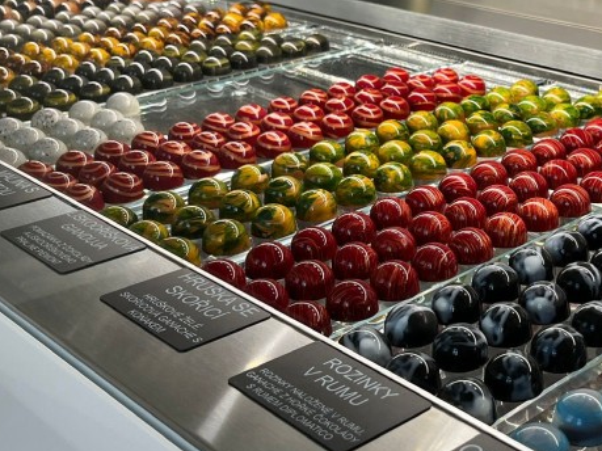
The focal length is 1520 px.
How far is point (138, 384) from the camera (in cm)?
57.6
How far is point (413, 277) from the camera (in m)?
0.765
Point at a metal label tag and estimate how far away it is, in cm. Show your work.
Location: (331, 396)
Endpoints: (231, 378), (420, 413)
Apparent size = √((420 - 231)² + (413 - 378)²) = 192 px
Real size ≈ 7.1 cm
Depth = focal length · real size / apparent size = 1520 · 7.1 / 192 = 56.2 cm
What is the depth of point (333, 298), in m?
0.740
